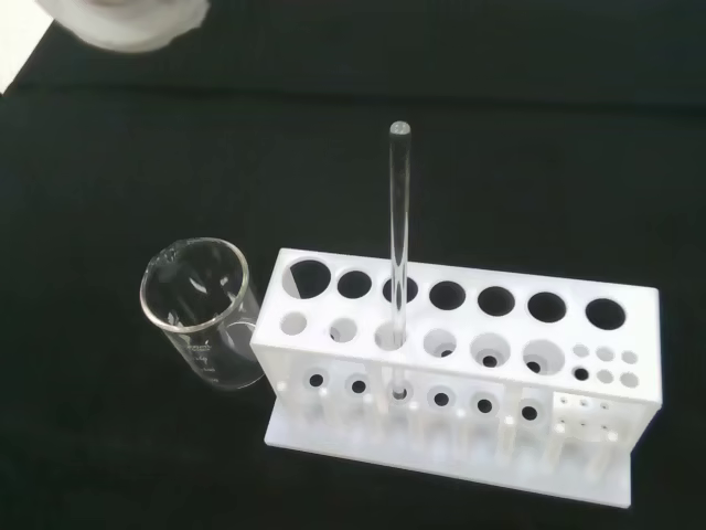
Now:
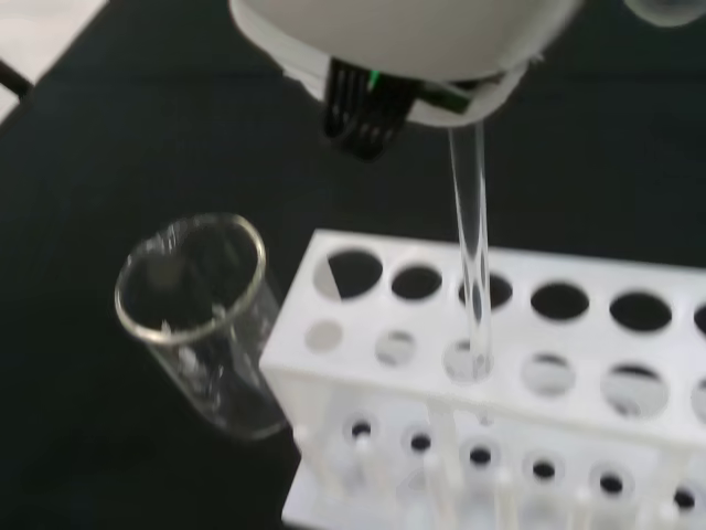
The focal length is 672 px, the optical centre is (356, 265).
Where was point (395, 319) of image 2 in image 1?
[342, 310]
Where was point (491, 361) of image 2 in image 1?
[405, 336]
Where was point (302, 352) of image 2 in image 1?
[280, 335]
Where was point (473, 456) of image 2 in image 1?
[395, 394]
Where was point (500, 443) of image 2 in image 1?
[412, 385]
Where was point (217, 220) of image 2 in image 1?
[209, 238]
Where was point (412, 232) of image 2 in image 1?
[345, 228]
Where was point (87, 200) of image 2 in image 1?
[73, 201]
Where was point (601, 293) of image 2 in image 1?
[473, 290]
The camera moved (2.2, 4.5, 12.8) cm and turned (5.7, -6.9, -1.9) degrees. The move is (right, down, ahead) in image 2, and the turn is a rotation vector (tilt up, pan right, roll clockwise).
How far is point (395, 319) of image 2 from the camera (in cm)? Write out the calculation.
In image 1: (342, 310)
Lens distortion: small
Without the rotation = (342, 310) rotated by (-5.7, 6.9, 1.9) degrees = (421, 379)
Parallax in y = 379 - 319 = 60 px
Pixels from centre = 379 - 265 = 114 px
Depth = (focal length * move down - pixels from centre * move ahead) / parallax = (672 * 4.5 - 114 * 12.8) / 60 = (3024 - 1459.2) / 60 = 1564.8 / 60 = 26.1 cm
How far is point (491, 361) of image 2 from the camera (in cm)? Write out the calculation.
In image 1: (405, 336)
Lens distortion: small
Without the rotation = (405, 336) rotated by (-5.7, 6.9, 1.9) degrees = (485, 409)
Parallax in y = 409 - 361 = 48 px
Pixels from centre = 409 - 265 = 144 px
Depth = (focal length * move down - pixels from centre * move ahead) / parallax = (672 * 4.5 - 144 * 12.8) / 48 = (3024 - 1843.2) / 48 = 1180.8 / 48 = 24.6 cm
